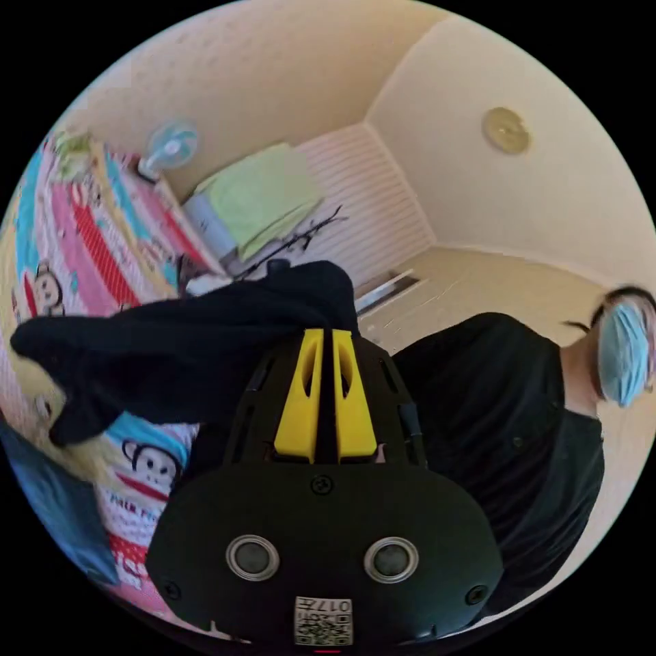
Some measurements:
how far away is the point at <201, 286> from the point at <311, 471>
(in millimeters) 935 millimeters.
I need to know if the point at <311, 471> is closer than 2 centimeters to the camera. No.
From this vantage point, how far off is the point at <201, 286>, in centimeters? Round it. 73 centimeters.
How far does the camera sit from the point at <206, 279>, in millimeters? 781 millimeters.
